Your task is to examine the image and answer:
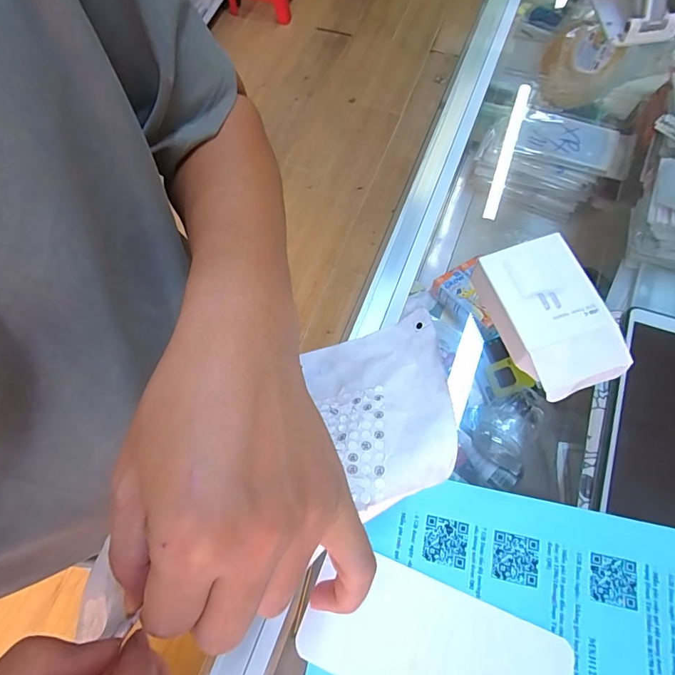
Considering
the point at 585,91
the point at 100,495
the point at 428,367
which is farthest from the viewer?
the point at 585,91

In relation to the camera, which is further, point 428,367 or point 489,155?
point 489,155

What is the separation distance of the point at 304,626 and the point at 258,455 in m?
0.172

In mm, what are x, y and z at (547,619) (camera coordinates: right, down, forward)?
(132, 177, 254)

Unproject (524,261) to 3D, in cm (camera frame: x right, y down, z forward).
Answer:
(14.2, -5.7, 30.8)

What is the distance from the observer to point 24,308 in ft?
0.595

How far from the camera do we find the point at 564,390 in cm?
28.0

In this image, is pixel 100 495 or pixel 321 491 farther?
pixel 100 495

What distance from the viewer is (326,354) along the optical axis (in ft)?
0.983

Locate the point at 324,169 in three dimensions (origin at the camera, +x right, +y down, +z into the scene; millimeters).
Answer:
(-54, -704, 1701)

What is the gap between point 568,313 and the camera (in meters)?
0.290

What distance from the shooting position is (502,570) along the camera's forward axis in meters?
0.265

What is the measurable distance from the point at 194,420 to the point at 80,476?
159 mm

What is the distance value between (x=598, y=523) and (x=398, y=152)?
1.607m

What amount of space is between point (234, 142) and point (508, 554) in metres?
0.333

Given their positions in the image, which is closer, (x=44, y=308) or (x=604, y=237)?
(x=44, y=308)

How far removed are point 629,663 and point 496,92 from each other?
2.702 ft

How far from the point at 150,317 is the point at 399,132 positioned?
167.8cm

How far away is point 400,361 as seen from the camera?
26.8 centimetres

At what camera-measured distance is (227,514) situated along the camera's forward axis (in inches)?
5.63

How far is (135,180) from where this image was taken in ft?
0.738

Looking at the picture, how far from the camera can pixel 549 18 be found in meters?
0.694

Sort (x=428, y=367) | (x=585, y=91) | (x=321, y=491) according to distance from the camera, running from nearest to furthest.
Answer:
(x=321, y=491)
(x=428, y=367)
(x=585, y=91)
